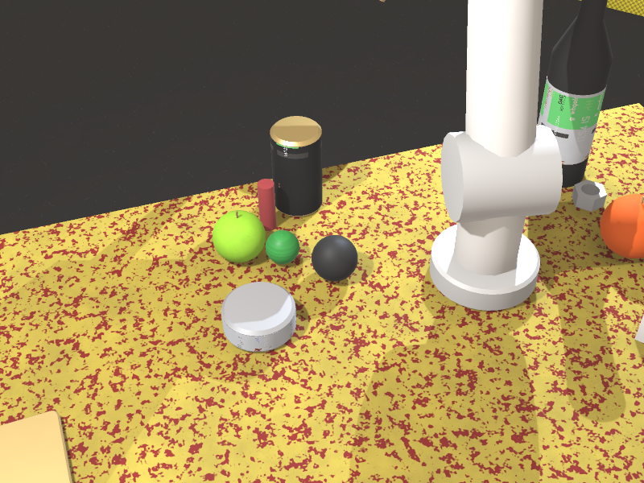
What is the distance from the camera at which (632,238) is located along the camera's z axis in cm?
102.5

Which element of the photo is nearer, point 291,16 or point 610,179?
point 610,179

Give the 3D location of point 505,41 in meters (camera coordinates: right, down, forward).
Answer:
(0.184, -0.201, 0.852)

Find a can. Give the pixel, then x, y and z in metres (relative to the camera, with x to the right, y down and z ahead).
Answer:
(297, 165), at (-0.031, -0.096, 1.074)

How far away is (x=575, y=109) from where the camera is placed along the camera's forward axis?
109.2 cm

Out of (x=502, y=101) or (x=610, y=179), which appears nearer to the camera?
(x=502, y=101)

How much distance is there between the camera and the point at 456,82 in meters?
3.132

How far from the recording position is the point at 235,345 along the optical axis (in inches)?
37.88

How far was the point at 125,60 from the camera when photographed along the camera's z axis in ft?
10.722

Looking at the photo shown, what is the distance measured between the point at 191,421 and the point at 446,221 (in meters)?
0.440

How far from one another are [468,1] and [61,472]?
0.625m

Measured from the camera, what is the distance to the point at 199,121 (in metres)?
2.954

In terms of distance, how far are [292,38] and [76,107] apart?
35.56 inches

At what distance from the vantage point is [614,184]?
1182 millimetres

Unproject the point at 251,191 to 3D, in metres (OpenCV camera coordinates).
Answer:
(-0.098, -0.070, 1.178)

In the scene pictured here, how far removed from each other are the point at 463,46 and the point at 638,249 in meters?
2.432

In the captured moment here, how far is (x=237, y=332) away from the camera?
943mm

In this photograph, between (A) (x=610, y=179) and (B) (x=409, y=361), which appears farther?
(A) (x=610, y=179)
